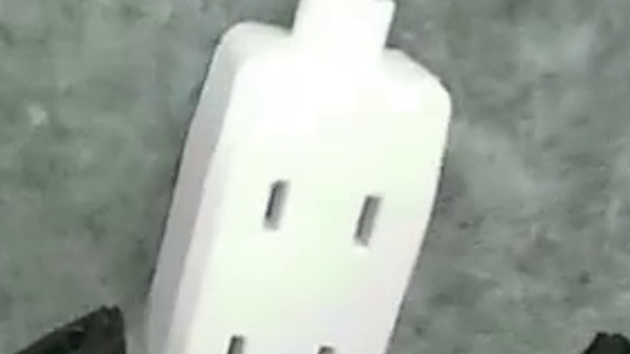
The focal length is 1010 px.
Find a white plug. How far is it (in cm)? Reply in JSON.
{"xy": [312, 157], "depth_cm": 12.4}
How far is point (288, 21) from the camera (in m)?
0.13
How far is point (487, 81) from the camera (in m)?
0.14
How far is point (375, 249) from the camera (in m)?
0.13
